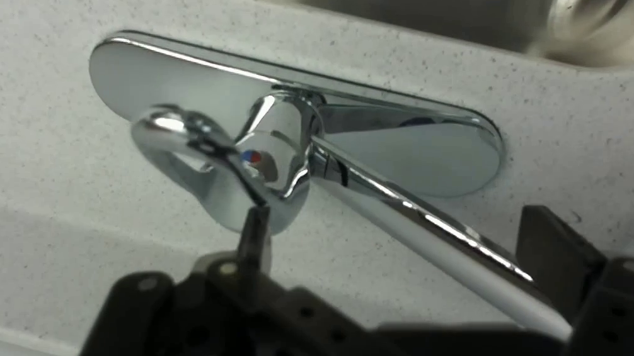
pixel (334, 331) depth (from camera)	0.088 m.
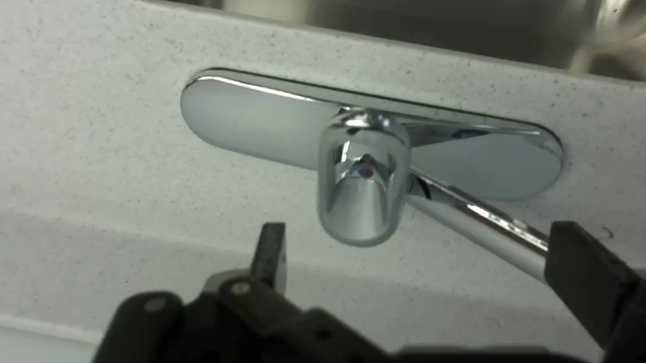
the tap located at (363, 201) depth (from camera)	0.245 m.
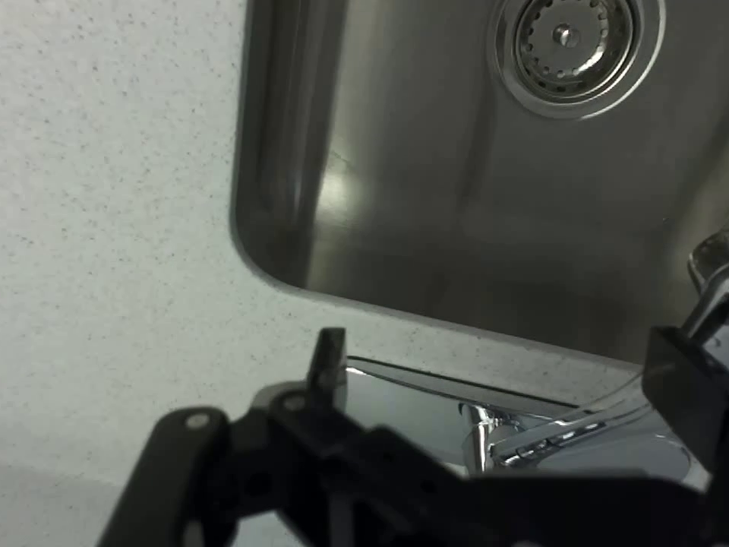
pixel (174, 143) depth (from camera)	0.297 m.
